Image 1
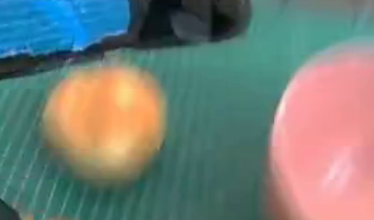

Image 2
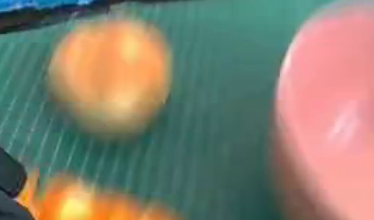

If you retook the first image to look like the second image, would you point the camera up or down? down
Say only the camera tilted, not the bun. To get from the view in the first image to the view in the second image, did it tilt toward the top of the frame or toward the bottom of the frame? toward the bottom of the frame
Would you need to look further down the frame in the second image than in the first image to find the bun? no
